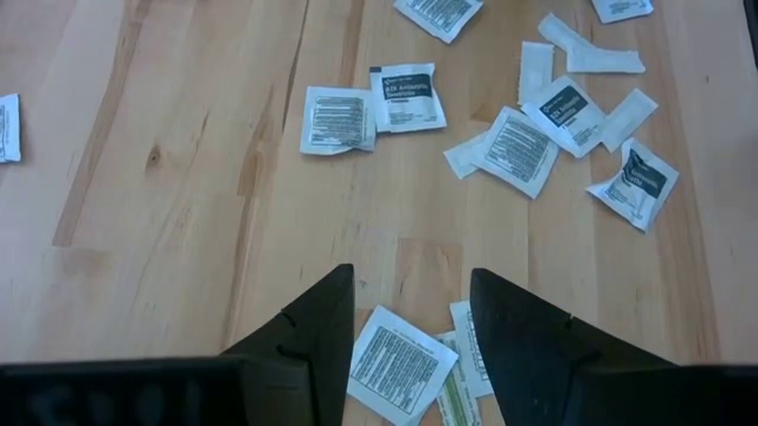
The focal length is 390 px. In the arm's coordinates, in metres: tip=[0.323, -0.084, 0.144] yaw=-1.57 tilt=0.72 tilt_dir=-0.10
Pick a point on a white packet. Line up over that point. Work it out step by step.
White packet: at (635, 193)
Going straight down, the gripper lands at: (380, 324)
Gap right in the picture ≈ 0.178 m
Gap up in the picture ≈ 0.088 m
Picture right, in the arm's axes = (cos(yaw), sin(yaw)) = (cos(-1.57), sin(-1.57)) = (0.001, -1.000)
Picture up, in the arm's axes = (-sin(yaw), cos(yaw)) = (1.000, 0.001)
Move = gap right · picture right + gap up · picture up = 0.178 · (0.001, -1.000) + 0.088 · (1.000, 0.001) = (0.088, -0.178) m
Goal = tip + move = (0.323, -0.084) + (0.088, -0.178) = (0.411, -0.262) m
Distance to move = √(0.088² + (-0.178)²) = 0.199 m
Lined up before moving (within 0.02 m)? 0.199 ≥ 0.02, so no
